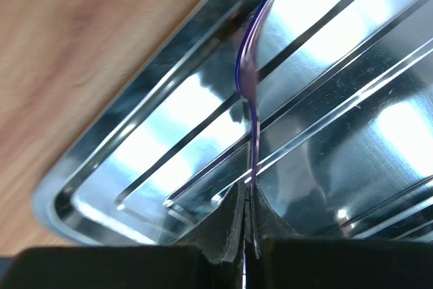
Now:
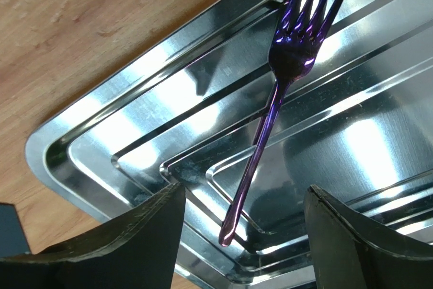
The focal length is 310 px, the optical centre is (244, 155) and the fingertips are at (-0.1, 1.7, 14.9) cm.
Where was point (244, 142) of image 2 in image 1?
[242, 165]
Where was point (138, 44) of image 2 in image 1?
[112, 88]
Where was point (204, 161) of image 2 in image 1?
[207, 190]
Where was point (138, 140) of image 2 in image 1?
[137, 179]
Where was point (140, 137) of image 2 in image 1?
[139, 177]
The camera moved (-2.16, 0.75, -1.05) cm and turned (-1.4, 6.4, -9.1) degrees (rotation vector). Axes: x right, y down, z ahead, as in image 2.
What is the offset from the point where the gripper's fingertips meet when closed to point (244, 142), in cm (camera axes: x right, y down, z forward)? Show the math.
Match in image 1: (242, 165)
Lens distortion: small
With the camera's turn undone = (242, 165) rotated by (1.4, -6.4, 9.1) degrees = (206, 154)
Parallax in x = 206 - 244 = -38 px
Pixels from centre = 206 - 244 = -38 px
Depth = (focal length * move right - pixels from centre * move ahead) / parallax = (310 * (-2.16) - (-38) * (-1.05)) / (-38) = (-669.6 - 39.9) / (-38) = -709.5 / (-38) = 18.7 cm
Right of the camera = (x - centre x) * depth / focal length = (244 - 244) * 18.7 / 310 = 0.0 cm
Down from the camera = (y - centre y) * depth / focal length = (142 - 155) * 18.7 / 310 = -0.8 cm
From the fingertips = (right, down, depth) - fingertips = (0.0, -0.8, 18.7) - (-0.1, 1.7, 14.9) = (0.1, -2.5, 3.8) cm
Between the fingers? no
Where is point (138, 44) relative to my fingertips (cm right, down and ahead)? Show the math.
Match in image 1: (112, 88)
Lens distortion: small
With the camera's turn undone = (112, 88) rotated by (1.4, -6.4, 9.1) degrees = (82, 52)
Parallax in x = 82 - 138 = -56 px
Pixels from centre = 82 - 244 = -162 px
Depth = (focal length * move right - pixels from centre * move ahead) / parallax = (310 * (-2.16) - (-162) * (-1.05)) / (-56) = (-669.6 - 170.1) / (-56) = -839.7 / (-56) = 15.0 cm
Right of the camera = (x - centre x) * depth / focal length = (138 - 244) * 15.0 / 310 = -5.1 cm
Down from the camera = (y - centre y) * depth / focal length = (44 - 155) * 15.0 / 310 = -5.4 cm
From the fingertips = (right, down, depth) - fingertips = (-5.1, -5.4, 15.0) - (-0.1, 1.7, 14.9) = (-5.0, -7.1, 0.1) cm
Between the fingers? no
